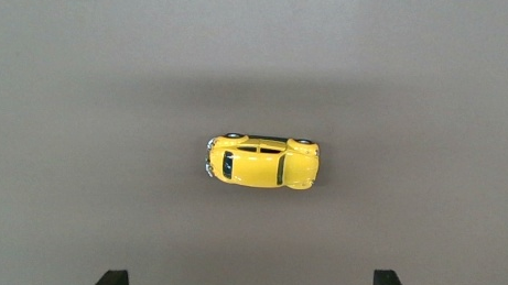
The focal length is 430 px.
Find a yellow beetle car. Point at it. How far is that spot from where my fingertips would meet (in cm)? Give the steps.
Where the fingertips would meet: at (252, 280), depth: about 16.4 cm
Yellow beetle car: at (251, 161), depth: about 39.0 cm
Forward = object depth - fingertip depth = 39.0 - 16.4 = 22.6 cm
Right of the fingertips: about -1.4 cm
Down from the fingertips: about -2.4 cm
Distance = sqrt(forward^2 + right^2 + down^2) = sqrt(22.6^2 + (-1.4)^2 + (-2.4)^2) = 22.8 cm
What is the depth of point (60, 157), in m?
0.425
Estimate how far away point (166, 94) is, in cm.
41.2
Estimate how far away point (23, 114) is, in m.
0.414
